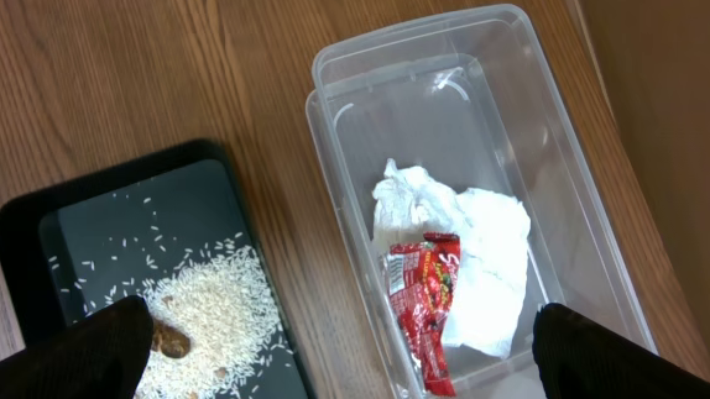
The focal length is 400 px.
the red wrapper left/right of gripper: Right
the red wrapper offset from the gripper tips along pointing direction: 19.3 cm
